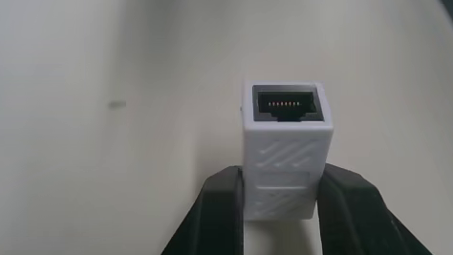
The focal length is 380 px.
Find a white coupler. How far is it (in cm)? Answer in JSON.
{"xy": [282, 146], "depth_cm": 8.5}
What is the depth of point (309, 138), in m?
0.08
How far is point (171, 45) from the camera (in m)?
0.16
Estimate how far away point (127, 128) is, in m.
0.13
